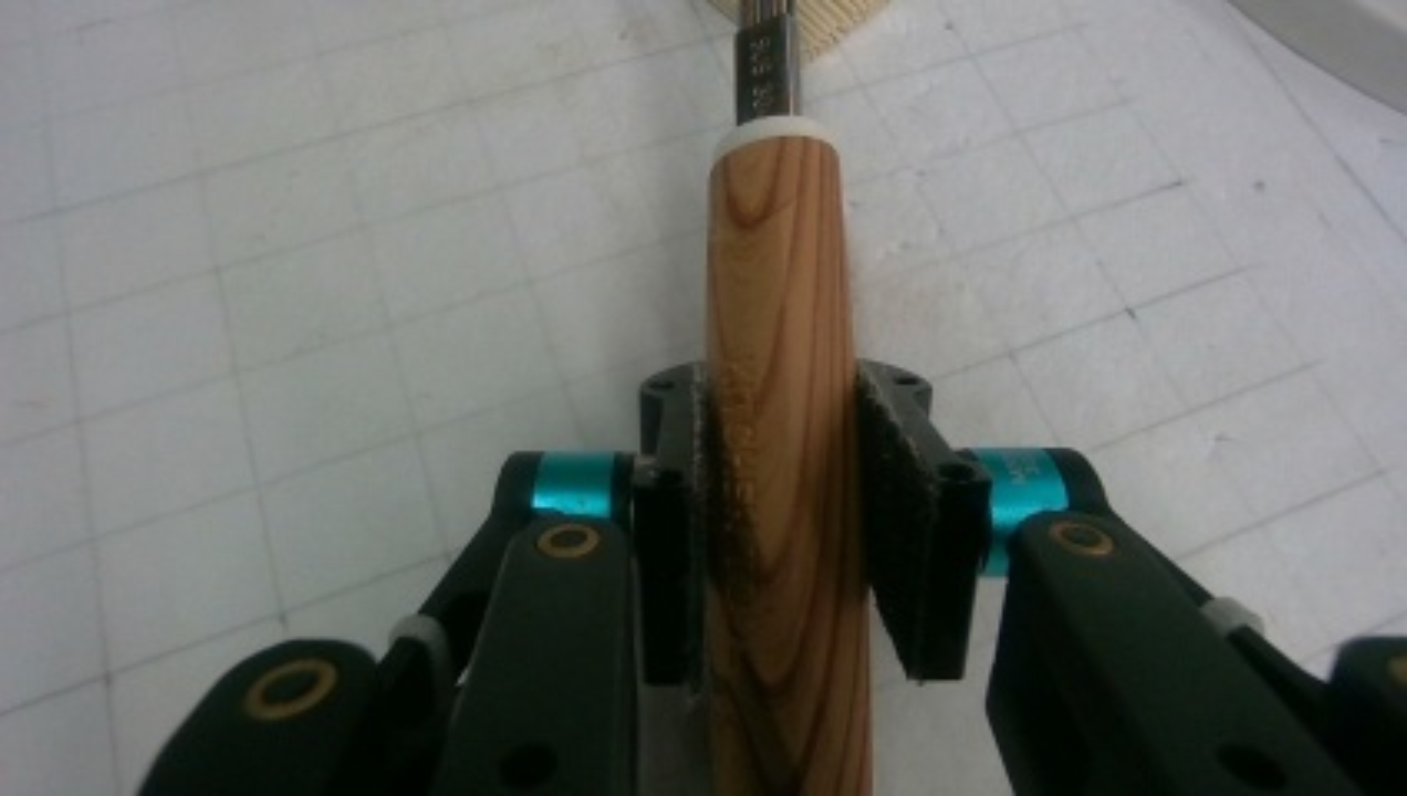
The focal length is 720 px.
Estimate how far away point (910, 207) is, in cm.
12.9
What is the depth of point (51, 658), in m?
0.101
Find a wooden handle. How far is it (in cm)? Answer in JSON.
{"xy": [788, 621], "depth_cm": 7.4}
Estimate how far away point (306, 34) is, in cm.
13.7
